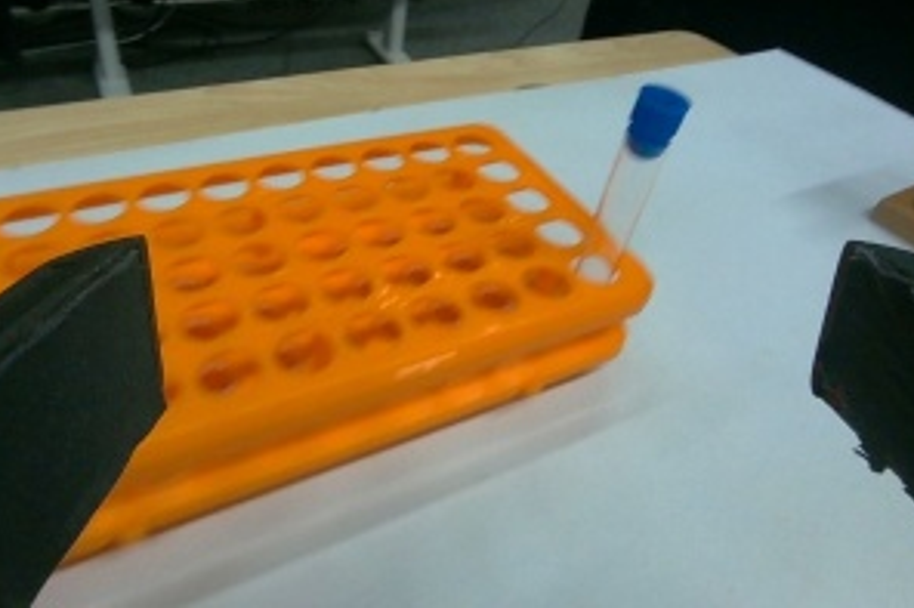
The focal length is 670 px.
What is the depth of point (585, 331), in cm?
23.9
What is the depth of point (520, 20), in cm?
231.3
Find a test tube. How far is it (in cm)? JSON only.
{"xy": [662, 106], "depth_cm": 20.3}
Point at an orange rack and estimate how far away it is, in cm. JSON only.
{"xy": [375, 300], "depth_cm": 22.1}
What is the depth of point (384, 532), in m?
0.210
